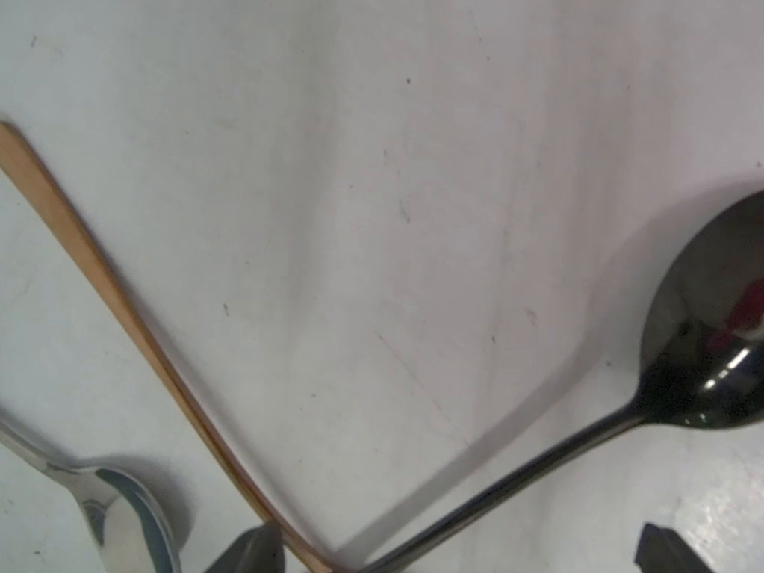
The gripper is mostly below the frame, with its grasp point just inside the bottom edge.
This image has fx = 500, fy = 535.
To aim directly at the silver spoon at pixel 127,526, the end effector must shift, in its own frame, down.
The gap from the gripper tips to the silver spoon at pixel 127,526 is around 115 mm.
